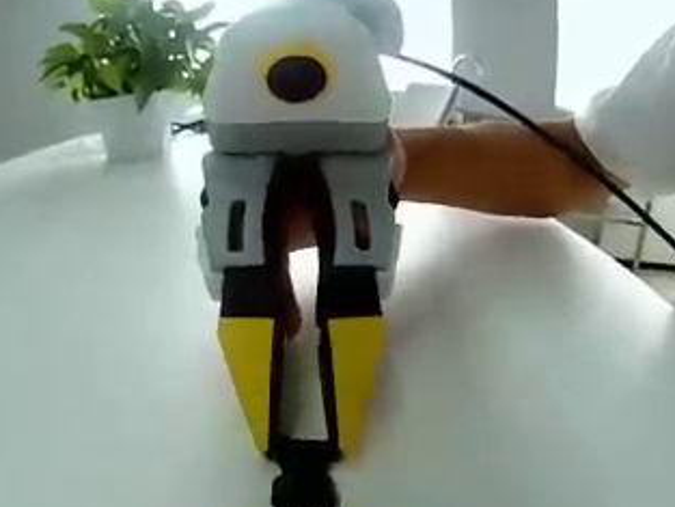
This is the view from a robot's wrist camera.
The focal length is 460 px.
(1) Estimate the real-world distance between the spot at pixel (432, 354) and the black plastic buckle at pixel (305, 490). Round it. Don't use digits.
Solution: Eleven centimetres
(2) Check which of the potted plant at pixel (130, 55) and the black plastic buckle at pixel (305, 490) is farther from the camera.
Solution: The potted plant
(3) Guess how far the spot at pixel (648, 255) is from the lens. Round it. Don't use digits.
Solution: Two hundred forty centimetres
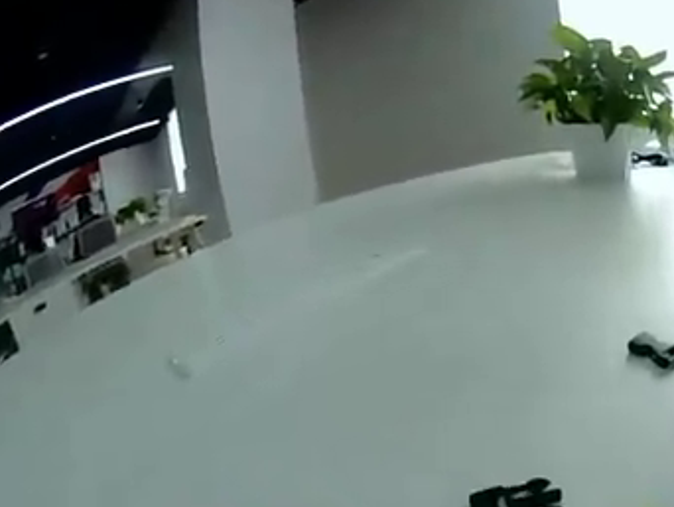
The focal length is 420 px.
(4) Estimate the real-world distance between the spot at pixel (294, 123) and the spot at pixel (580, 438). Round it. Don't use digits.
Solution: Two hundred ninety-one centimetres
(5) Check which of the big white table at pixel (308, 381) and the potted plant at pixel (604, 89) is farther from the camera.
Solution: The potted plant
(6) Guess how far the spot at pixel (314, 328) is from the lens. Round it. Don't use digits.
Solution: Thirty-three centimetres
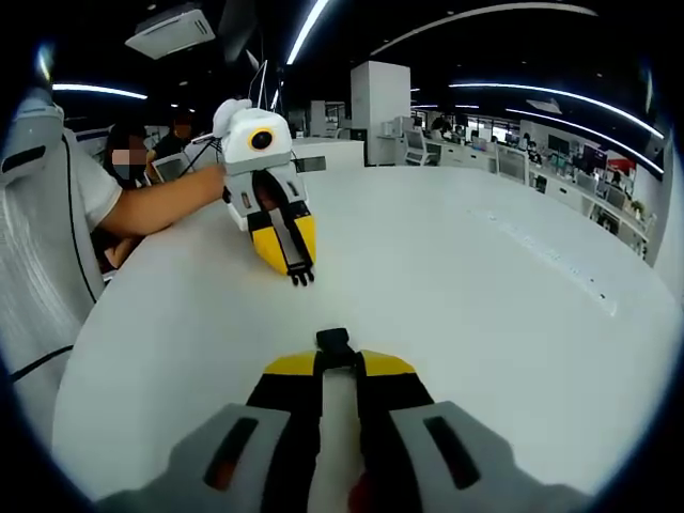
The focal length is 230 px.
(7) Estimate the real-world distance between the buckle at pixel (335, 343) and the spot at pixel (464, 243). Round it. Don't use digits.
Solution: Twenty-two centimetres
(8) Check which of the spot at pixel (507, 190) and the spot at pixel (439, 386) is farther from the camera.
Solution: The spot at pixel (507, 190)
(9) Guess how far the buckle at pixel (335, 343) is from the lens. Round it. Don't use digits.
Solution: Thirteen centimetres
